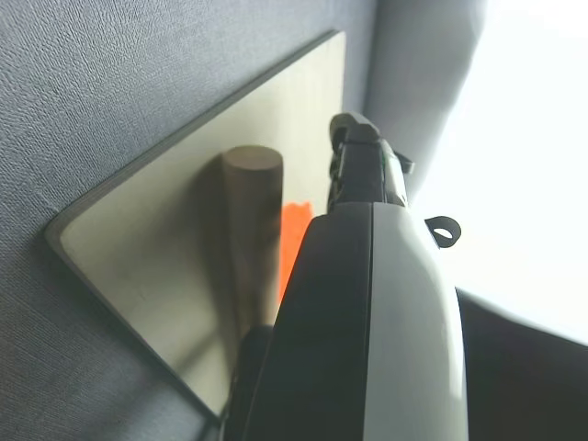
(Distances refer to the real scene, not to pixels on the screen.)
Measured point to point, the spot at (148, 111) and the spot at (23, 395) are 11.1cm apart.
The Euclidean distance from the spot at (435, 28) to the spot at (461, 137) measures 12.7cm.
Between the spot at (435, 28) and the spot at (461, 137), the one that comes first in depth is the spot at (435, 28).
